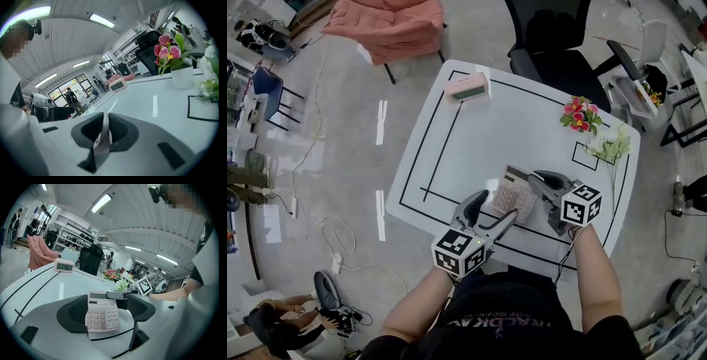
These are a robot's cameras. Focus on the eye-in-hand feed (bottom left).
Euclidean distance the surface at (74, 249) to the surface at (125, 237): 3.1 meters
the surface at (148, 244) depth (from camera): 2.3 meters
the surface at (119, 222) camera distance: 2.0 meters
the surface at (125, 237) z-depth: 3.0 meters
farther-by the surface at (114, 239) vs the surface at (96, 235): 0.9 meters
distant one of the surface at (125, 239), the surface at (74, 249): the surface at (125, 239)
